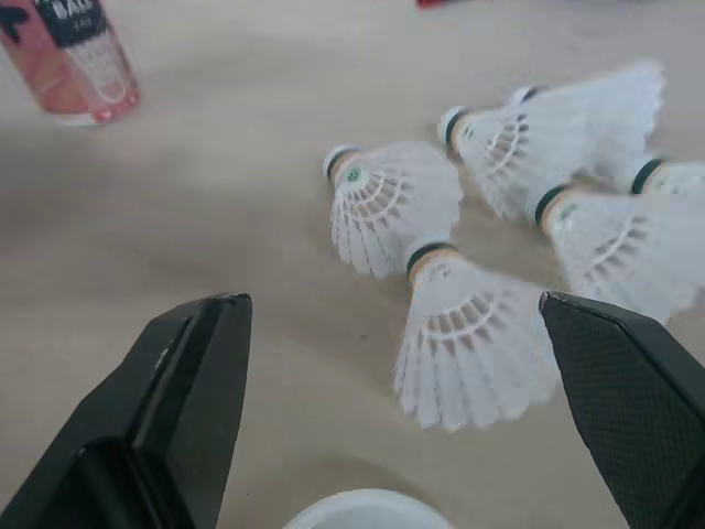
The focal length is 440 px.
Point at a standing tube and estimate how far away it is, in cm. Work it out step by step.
Position in the image: (73, 54)
Edges: (21, 75), (115, 34)
Apparent size = √((115 - 21)² + (75 - 34)²) = 103 px
True size ≈ 6.3 cm
Depth = focal length × true size / apparent size = 440 × 6.3 / 103 = 26.9 cm
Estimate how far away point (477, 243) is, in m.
0.210
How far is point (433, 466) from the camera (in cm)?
14.2
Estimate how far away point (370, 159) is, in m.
0.217
